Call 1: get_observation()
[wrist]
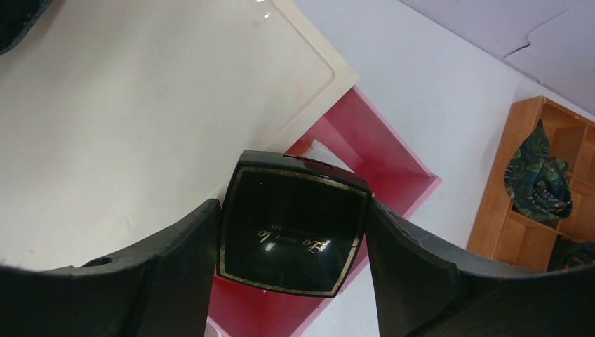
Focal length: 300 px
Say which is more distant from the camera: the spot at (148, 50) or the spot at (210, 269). The spot at (148, 50)
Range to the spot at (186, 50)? 15.3 cm
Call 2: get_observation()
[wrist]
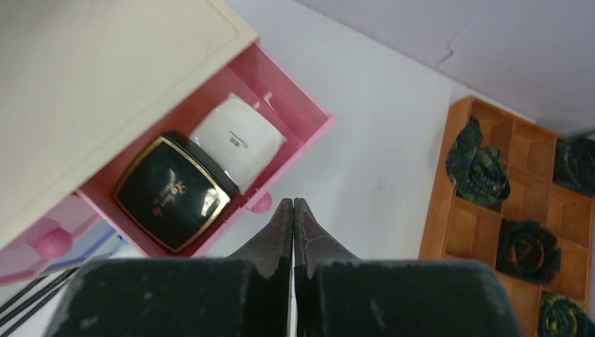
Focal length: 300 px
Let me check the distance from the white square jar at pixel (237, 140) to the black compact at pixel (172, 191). 5.4 cm
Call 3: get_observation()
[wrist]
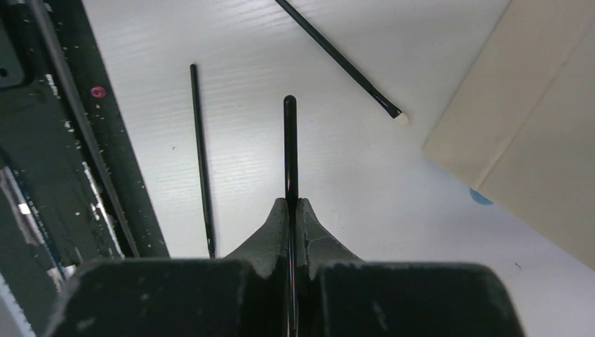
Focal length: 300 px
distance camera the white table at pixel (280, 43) 21.6 cm
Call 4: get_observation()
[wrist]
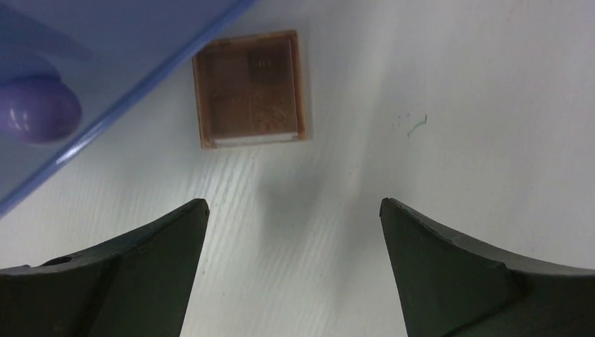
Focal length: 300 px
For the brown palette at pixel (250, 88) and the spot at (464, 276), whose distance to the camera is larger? The brown palette at pixel (250, 88)
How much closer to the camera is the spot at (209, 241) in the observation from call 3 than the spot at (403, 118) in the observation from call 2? 23.5 cm
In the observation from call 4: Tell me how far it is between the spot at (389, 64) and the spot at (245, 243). 14.7 cm
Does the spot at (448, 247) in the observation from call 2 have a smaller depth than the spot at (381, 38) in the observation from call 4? Nope
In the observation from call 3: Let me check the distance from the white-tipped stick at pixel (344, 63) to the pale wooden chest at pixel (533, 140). 12.5 cm
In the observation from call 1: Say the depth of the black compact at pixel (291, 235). 13.4 cm
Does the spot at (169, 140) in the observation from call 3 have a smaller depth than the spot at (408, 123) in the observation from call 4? Nope
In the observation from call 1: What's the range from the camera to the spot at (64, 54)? 14.3 cm
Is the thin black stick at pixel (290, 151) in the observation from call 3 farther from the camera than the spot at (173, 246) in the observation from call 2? Nope
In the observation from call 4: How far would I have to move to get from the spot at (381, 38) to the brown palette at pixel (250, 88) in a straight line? 8.7 cm
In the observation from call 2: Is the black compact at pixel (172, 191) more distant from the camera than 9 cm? Yep
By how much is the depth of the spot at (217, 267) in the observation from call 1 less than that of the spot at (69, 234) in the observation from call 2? 6.6 cm
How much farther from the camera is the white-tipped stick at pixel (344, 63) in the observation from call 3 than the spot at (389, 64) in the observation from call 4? 3.1 cm
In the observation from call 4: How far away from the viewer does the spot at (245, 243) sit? 20.3 cm
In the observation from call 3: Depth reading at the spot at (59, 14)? 22.0 cm
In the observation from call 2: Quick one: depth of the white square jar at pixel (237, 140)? 21.0 cm
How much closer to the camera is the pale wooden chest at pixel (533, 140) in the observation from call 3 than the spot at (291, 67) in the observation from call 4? 5.3 cm
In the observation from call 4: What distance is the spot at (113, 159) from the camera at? 20.7 cm
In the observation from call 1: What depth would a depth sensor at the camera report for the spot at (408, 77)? 43.3 cm
